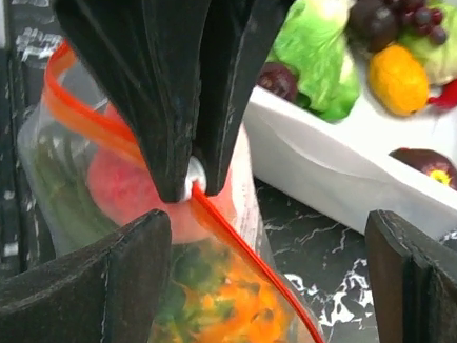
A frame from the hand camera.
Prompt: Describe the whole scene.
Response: Black gripper fingers are closed on the small white piece on the orange strip of a clear plastic bag with colorful items inside. Behind it, a white container holds what look like fruits and vegetables, including something green and leafy. Both are on a dark, speckled surface.

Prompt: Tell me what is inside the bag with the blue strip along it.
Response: The strip on the bag is orange, not blue, and the bag holds red, green and orange items.

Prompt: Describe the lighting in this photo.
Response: Bright and fairly even.

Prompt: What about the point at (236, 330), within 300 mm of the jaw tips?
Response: yes

